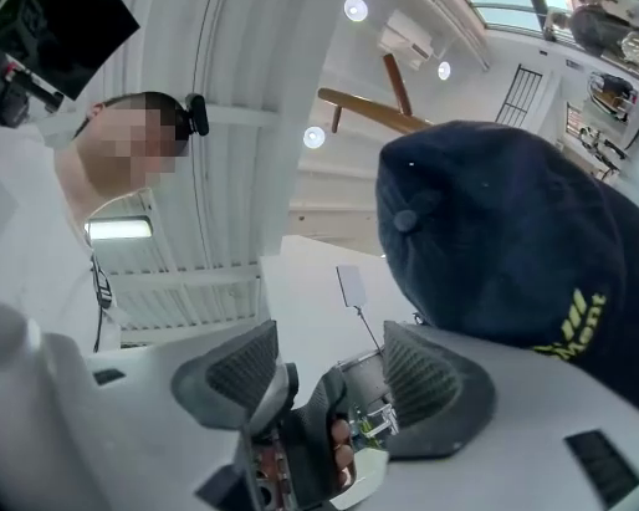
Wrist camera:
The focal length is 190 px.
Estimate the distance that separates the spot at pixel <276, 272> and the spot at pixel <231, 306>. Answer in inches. The distance is about 68.0in.
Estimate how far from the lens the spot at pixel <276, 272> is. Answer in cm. About 236.8cm from the camera.
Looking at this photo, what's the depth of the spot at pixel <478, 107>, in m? 3.473m, roughly.
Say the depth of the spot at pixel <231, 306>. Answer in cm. Maybe 342.0cm.
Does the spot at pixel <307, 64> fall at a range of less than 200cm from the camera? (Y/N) Y.
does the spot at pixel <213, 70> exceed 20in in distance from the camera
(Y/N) Y.
